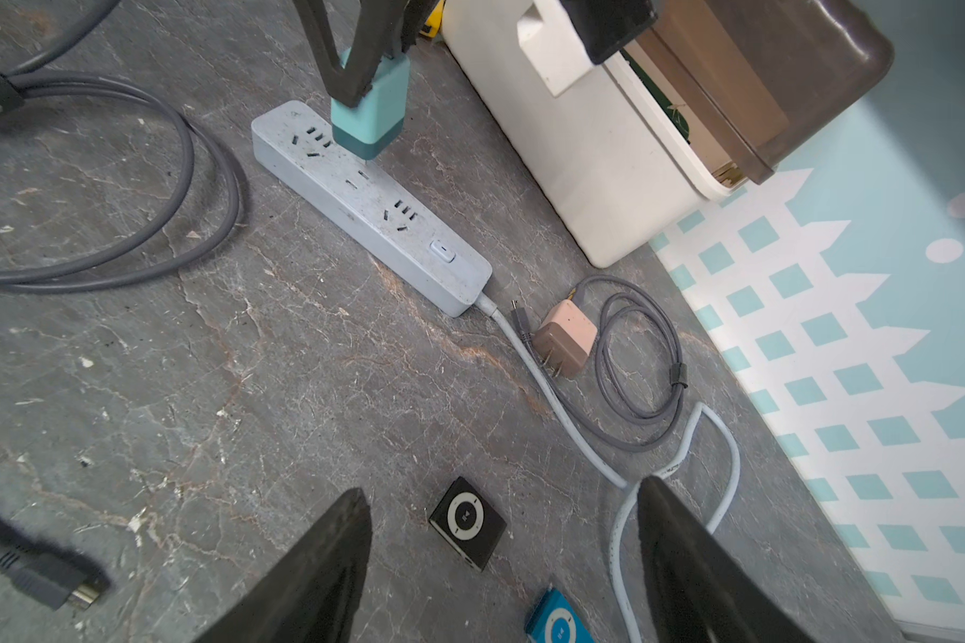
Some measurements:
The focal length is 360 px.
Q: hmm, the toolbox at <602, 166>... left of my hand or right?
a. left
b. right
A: b
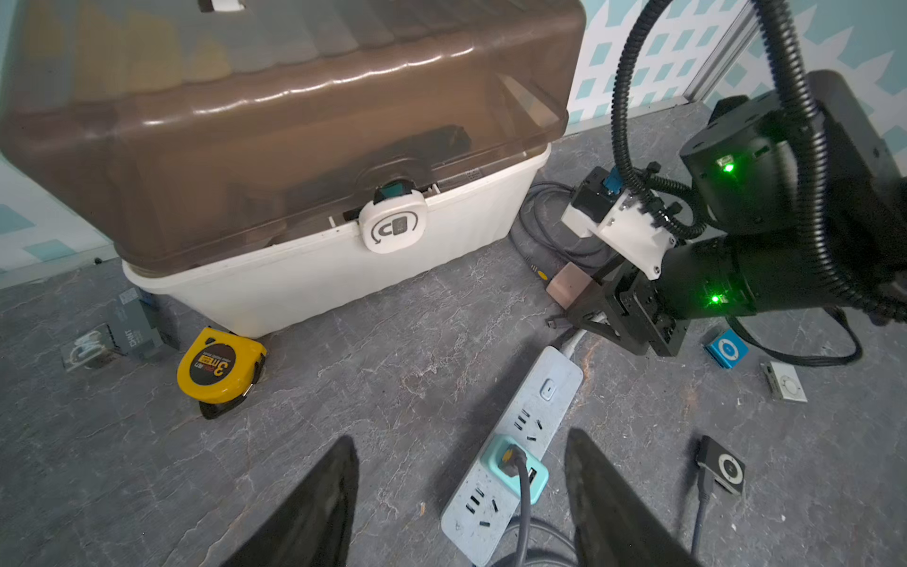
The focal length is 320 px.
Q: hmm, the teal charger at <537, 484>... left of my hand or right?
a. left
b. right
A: b
